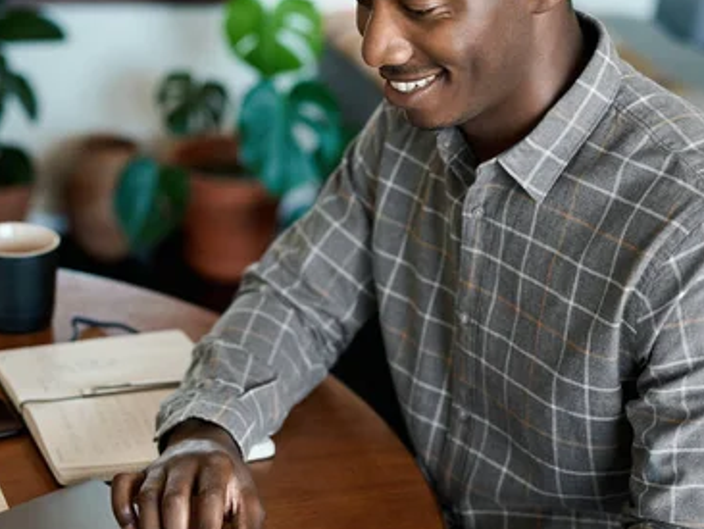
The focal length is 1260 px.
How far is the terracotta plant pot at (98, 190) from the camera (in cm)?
347.9
